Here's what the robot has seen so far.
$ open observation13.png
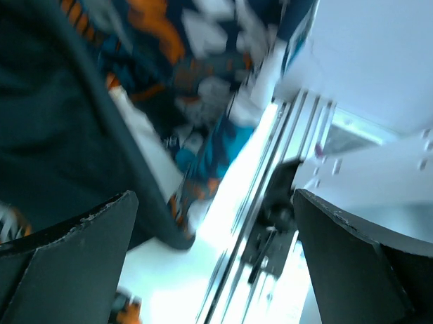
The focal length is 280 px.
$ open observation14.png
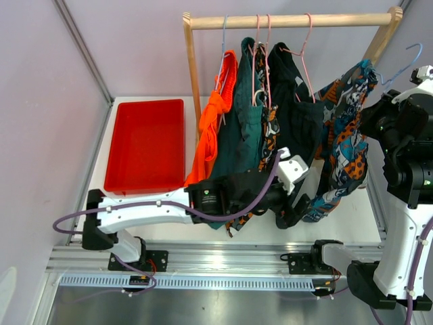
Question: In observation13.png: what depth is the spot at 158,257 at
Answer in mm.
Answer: Approx. 442mm.

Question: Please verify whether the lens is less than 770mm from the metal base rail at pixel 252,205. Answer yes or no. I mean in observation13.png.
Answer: Yes.

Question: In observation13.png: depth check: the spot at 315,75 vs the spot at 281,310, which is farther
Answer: The spot at 315,75.

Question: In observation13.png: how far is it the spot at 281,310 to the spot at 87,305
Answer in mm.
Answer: Approx. 406mm.

